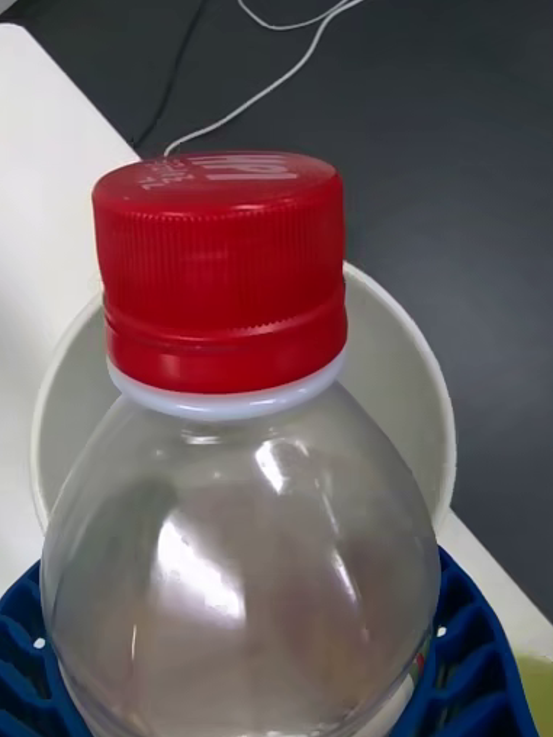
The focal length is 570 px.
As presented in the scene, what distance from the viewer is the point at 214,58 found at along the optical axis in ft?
4.756

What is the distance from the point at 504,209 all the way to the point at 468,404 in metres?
0.453

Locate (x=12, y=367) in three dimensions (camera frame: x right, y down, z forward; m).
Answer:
(-0.255, -0.001, 0.537)

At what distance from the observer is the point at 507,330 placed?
1248mm

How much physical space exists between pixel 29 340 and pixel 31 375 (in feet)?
0.114

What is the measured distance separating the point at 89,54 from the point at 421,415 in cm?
159.0

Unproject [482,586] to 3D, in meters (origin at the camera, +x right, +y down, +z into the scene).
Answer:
(0.164, 0.174, 0.467)

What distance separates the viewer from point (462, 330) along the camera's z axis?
1.255 meters

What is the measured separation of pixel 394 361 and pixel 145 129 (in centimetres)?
133.1

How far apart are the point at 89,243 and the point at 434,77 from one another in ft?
3.808

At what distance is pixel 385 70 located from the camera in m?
1.396

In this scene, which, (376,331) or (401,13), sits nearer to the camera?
(376,331)

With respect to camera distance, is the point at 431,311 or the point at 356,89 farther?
the point at 356,89

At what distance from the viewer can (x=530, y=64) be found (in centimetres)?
137.2

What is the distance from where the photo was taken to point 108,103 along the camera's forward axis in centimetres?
145.3

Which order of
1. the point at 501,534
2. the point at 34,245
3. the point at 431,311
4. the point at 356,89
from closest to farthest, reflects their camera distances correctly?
the point at 34,245 < the point at 501,534 < the point at 431,311 < the point at 356,89

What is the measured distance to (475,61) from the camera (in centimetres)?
138.3

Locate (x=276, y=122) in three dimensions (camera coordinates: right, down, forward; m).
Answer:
(0.000, -0.607, 1.392)

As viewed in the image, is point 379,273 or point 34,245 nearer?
point 34,245

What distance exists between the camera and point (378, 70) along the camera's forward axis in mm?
1398

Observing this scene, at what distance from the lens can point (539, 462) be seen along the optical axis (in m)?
1.194

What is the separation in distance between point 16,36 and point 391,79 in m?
1.026

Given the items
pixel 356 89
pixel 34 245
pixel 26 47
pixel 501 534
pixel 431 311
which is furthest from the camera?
pixel 356 89
